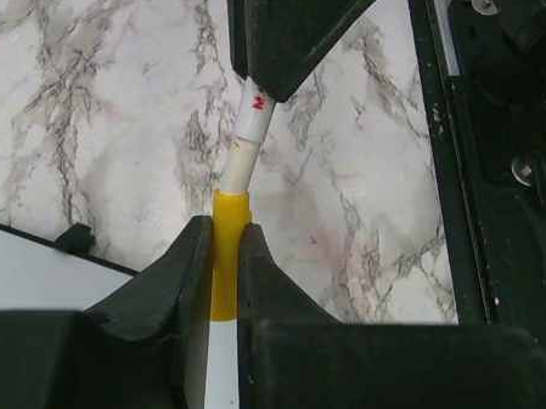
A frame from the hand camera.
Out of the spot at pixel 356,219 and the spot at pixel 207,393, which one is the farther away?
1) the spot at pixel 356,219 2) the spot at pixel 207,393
1
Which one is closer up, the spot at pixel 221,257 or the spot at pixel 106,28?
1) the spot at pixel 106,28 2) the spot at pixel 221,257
2
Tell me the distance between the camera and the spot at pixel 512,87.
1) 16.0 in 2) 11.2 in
1
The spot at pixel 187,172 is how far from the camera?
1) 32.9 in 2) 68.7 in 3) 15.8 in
3
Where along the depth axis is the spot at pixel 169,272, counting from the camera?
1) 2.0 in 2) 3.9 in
2
